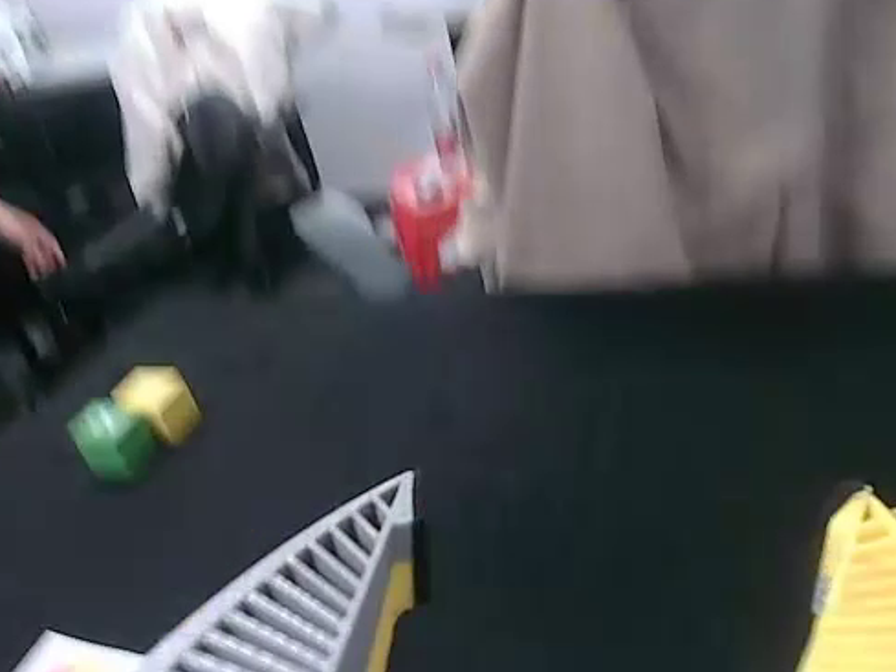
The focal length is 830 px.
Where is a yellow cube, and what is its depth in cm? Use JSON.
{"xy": [160, 401], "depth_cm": 57.3}
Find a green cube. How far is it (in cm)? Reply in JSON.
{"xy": [110, 438], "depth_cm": 54.8}
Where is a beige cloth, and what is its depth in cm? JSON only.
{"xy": [743, 99], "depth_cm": 57.2}
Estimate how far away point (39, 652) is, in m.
0.44
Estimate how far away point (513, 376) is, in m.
0.52
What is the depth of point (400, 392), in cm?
54.2
